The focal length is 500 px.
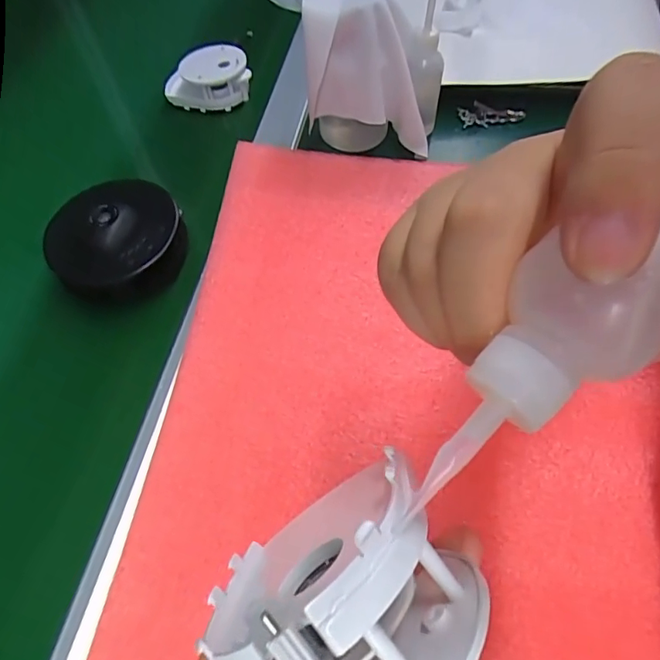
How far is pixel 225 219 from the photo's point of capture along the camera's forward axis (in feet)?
1.232

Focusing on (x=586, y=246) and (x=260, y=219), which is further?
(x=260, y=219)

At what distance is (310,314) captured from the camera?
0.332 m

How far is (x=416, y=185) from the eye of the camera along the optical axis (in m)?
0.391

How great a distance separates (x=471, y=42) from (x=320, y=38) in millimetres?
209

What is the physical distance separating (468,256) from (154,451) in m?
0.230

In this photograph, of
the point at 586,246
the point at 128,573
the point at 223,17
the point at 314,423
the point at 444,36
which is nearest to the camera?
the point at 586,246

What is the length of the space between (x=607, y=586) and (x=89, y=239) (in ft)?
1.186

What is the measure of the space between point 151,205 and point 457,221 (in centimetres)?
30.4

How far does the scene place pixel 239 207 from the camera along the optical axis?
381mm

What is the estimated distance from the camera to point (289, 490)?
0.270 m

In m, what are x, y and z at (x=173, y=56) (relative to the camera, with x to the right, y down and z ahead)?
(-0.263, -0.460, 0.841)

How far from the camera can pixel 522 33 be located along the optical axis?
49.0cm

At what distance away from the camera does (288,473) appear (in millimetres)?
275

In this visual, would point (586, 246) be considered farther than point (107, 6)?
No

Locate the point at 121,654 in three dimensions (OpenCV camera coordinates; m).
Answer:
(-0.096, 0.149, 0.230)

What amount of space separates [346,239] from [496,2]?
305mm

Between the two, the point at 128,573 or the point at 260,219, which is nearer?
the point at 128,573

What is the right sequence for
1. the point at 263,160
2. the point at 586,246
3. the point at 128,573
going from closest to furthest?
the point at 586,246
the point at 128,573
the point at 263,160

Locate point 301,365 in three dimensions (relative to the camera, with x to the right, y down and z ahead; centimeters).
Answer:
(-1.7, 2.2, 31.1)

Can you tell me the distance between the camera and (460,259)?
0.366 feet

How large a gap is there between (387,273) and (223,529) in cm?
17.9

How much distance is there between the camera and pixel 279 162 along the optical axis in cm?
40.1
